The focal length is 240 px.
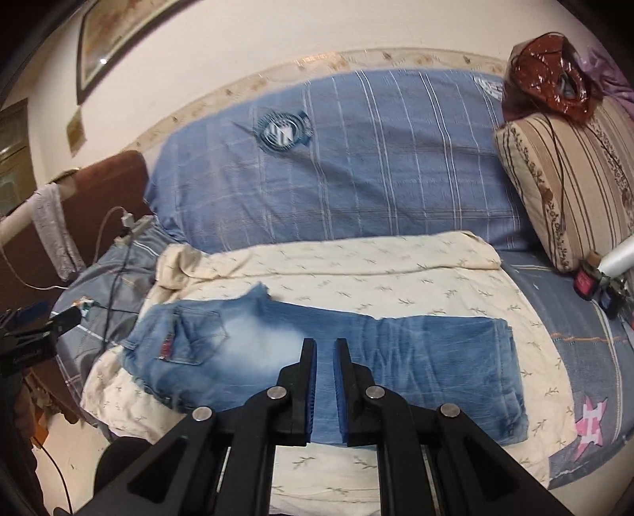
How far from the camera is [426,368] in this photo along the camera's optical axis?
24.8 cm

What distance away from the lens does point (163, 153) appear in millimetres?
637

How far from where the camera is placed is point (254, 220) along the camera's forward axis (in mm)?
608

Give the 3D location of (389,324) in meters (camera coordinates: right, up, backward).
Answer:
(0.088, -0.058, -0.304)

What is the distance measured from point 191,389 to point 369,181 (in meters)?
0.528

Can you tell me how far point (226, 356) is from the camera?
32.4 cm

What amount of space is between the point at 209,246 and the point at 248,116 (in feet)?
1.289

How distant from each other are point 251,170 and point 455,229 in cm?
52.7

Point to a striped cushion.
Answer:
(571, 179)

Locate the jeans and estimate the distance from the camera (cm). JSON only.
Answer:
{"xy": [360, 343], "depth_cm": 30.0}

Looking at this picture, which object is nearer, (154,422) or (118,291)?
(154,422)

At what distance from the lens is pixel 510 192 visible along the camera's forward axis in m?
0.426

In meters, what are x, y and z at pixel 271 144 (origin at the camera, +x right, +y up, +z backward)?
(-0.128, 0.345, -0.545)

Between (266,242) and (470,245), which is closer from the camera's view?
(470,245)

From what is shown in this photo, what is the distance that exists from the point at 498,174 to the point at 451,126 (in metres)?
0.160

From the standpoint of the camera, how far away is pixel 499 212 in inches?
17.56

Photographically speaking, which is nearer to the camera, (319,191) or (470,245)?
(470,245)

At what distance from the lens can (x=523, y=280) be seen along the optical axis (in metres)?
0.327

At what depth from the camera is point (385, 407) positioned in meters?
0.068
